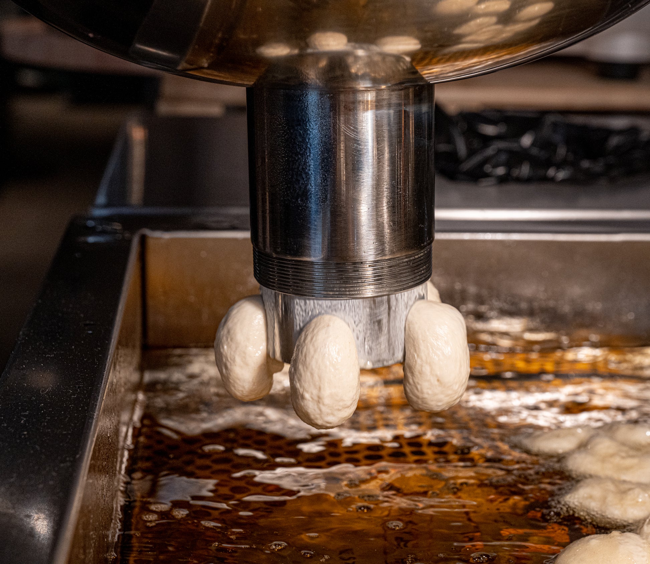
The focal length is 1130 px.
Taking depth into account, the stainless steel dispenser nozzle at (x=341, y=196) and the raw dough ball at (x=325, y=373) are 0.073 m apart.
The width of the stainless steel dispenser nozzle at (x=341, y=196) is 0.076 m.
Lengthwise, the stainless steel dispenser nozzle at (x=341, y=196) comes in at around 0.130 m.
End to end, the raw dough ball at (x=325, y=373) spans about 0.047 m.
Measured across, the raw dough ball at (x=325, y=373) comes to 0.029 m.
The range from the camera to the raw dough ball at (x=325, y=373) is 0.464 m.
